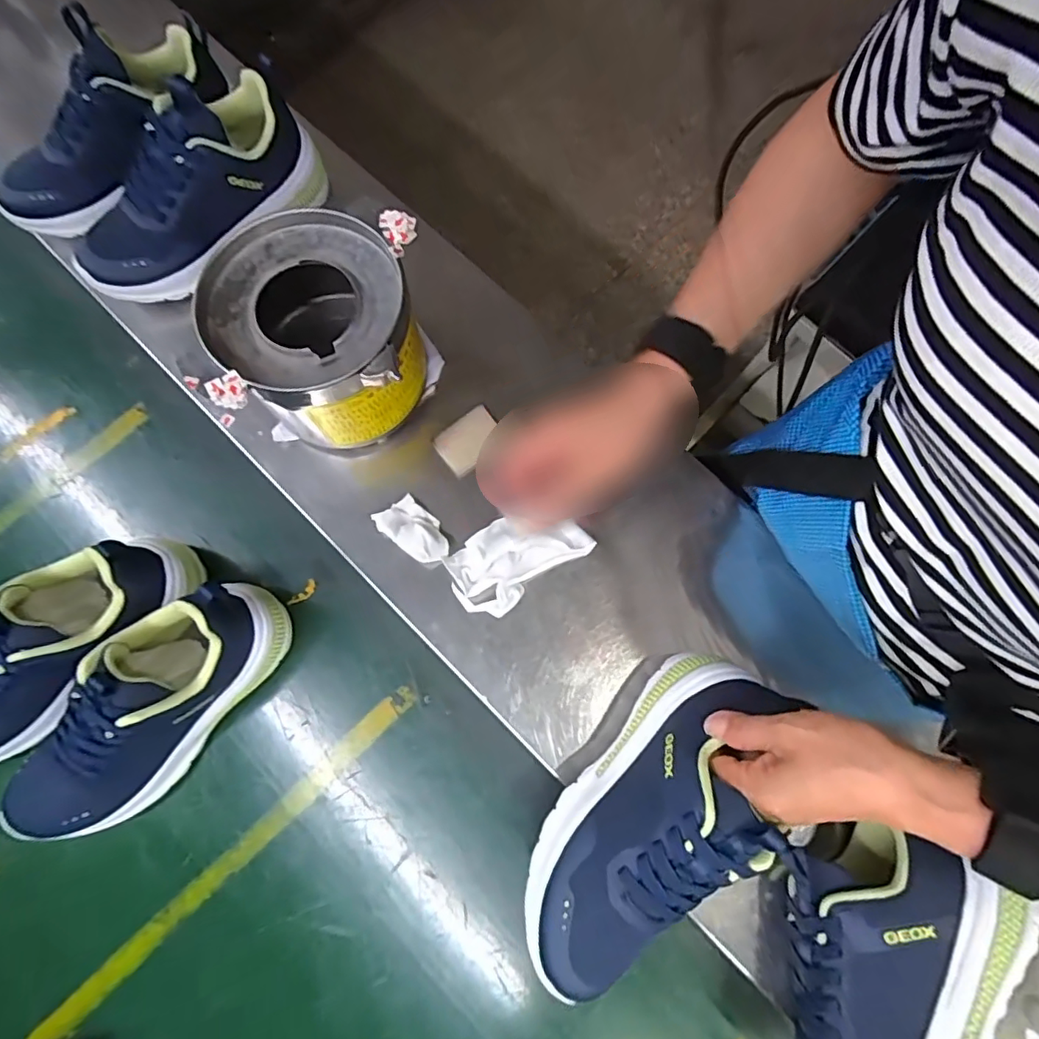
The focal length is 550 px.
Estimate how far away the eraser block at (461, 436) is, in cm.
46.9
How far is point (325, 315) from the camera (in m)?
0.364
